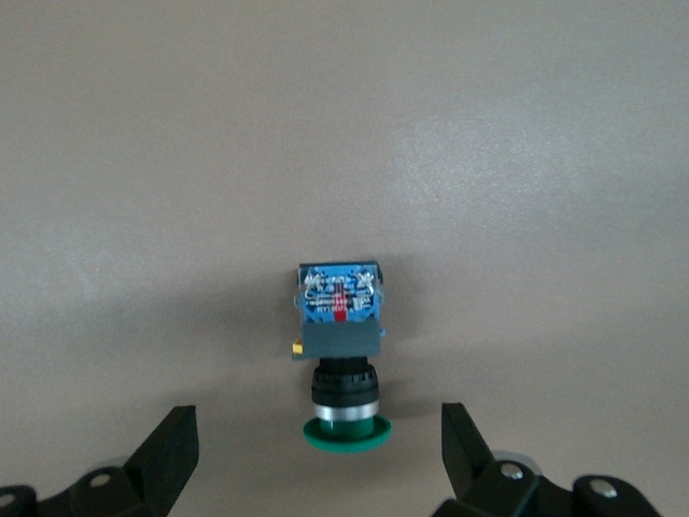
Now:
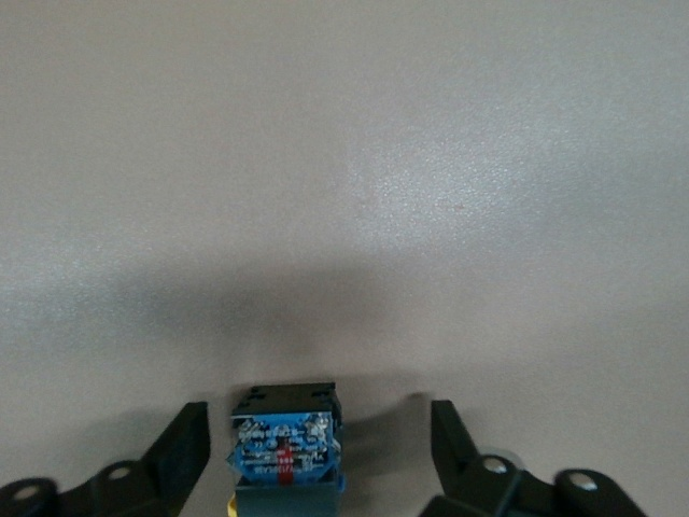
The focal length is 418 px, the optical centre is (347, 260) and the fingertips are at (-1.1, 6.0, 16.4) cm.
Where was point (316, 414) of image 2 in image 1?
[365, 267]
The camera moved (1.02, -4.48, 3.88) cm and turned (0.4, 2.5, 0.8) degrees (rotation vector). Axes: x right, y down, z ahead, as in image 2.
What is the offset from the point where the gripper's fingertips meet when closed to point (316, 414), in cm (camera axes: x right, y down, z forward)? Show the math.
Match in image 1: (365, 267)
Lens distortion: small
Without the rotation = (365, 267) rotated by (-0.4, -2.5, -0.8) degrees = (347, 270)
Disparity in y = 270 - 414 = -144 px
Pixels from centre = 270 - 260 = 10 px
Depth = (focal length * move down - pixels from centre * move ahead) / disparity = (418 * (-4.48) - 10 * 3.88) / (-144) = (-1872.64 - 38.8) / (-144) = -1911.44 / (-144) = 13.3 cm
Right of the camera = (x - centre x) * depth / focal length = (316 - 347) * 13.3 / 418 = -1.0 cm
Down from the camera = (y - centre y) * depth / focal length = (414 - 260) * 13.3 / 418 = 4.9 cm
From the fingertips = (right, down, depth) - fingertips = (-1.0, 4.9, 13.3) - (-1.1, 6.0, 16.4) = (0.1, -1.1, -3.1) cm
If I closed now, would that point be between the fingertips? maybe
